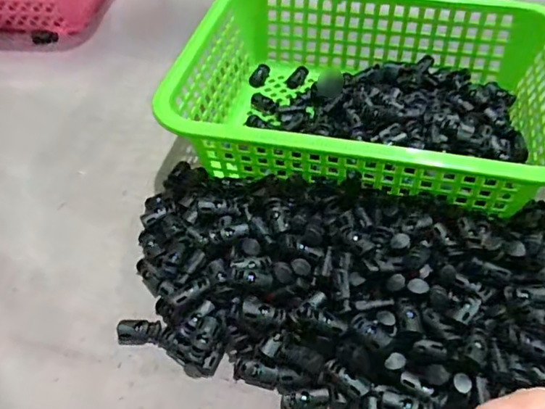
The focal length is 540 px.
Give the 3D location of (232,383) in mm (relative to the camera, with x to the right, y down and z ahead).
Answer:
(-24, 109, 325)

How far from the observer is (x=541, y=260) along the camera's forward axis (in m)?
0.34

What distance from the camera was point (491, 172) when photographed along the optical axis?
35.2 centimetres

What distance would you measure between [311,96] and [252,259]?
20.5 cm

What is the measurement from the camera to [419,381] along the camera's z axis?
30.1cm

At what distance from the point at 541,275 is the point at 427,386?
0.11 m

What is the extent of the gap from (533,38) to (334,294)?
0.31m

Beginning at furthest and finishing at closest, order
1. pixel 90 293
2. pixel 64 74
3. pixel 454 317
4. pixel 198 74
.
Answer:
pixel 64 74
pixel 198 74
pixel 90 293
pixel 454 317

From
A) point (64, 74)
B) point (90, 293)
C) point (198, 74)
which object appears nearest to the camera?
point (90, 293)

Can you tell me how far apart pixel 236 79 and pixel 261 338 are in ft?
0.88

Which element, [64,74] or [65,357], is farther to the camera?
[64,74]

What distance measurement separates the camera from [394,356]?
306mm

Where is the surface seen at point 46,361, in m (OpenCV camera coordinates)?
(-0.144, 0.100, 0.342)

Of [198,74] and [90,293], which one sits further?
[198,74]

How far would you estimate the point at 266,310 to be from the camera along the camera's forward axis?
323 mm

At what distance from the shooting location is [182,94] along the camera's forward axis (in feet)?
1.36

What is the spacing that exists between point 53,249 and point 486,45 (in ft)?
1.34

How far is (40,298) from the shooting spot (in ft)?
1.23

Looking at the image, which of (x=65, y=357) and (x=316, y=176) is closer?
(x=65, y=357)

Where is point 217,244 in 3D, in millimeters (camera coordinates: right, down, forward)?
(-37, 27, 357)

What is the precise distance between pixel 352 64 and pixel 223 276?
0.923ft

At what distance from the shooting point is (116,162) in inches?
18.43

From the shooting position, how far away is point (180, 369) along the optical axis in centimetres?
33.6
